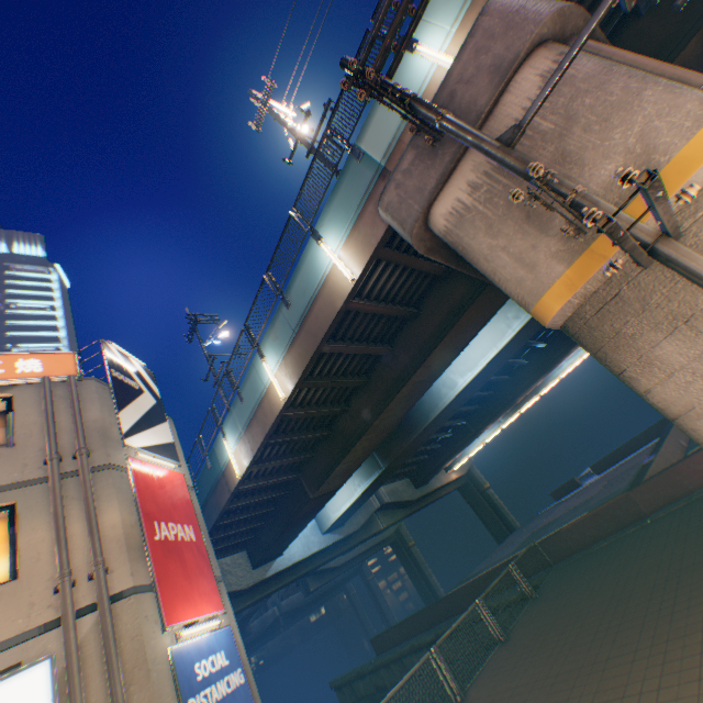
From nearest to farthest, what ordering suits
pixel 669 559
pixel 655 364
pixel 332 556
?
pixel 655 364 < pixel 669 559 < pixel 332 556

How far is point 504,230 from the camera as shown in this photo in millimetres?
5918

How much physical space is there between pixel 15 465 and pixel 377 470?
55.1 feet

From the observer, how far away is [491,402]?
27.5m

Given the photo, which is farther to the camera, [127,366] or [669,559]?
[127,366]

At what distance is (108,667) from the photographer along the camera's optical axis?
619cm

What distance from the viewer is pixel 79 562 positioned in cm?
725

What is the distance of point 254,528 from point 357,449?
10.6 meters

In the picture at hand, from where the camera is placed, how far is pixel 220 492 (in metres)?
16.4

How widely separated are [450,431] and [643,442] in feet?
51.4

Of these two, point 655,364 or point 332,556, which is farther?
point 332,556

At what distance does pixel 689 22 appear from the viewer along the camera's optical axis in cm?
724

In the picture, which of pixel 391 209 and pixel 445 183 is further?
pixel 391 209

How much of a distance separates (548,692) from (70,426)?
39.6 ft

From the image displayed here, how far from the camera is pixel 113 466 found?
8.92 metres

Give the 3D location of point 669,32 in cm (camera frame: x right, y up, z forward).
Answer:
(675, 677, 746)

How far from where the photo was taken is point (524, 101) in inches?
222

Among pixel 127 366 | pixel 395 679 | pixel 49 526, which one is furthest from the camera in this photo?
pixel 395 679

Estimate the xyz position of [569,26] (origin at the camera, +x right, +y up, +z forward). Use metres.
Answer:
(3.41, 5.08, 5.50)

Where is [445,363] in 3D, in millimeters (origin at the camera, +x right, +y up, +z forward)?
(3569, -438, 13359)

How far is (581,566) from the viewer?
468 inches

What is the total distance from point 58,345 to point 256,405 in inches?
1646

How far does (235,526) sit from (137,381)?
11.2 meters
